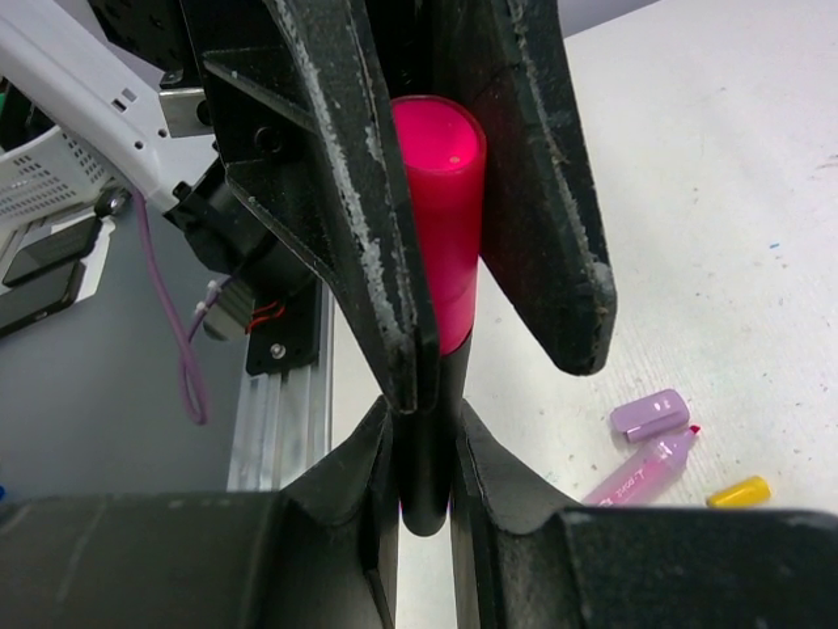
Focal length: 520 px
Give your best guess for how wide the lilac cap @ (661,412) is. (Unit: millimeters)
Around 23 millimeters across.
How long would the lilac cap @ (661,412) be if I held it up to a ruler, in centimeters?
Approximately 4.4 centimeters.
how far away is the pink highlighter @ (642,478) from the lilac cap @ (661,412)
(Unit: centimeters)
Approximately 4.2 centimeters.
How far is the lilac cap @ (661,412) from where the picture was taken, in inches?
That's 12.2 inches.
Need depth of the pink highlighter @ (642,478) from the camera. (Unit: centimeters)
29.6 centimeters, roughly.
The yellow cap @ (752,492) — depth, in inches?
10.9 inches or so.
